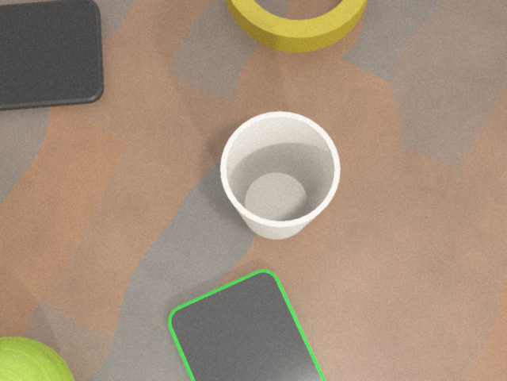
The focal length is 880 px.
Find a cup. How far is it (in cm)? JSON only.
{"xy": [280, 172], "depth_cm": 57.6}
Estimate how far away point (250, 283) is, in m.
0.55
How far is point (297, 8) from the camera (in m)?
0.61
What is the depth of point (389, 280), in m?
0.56
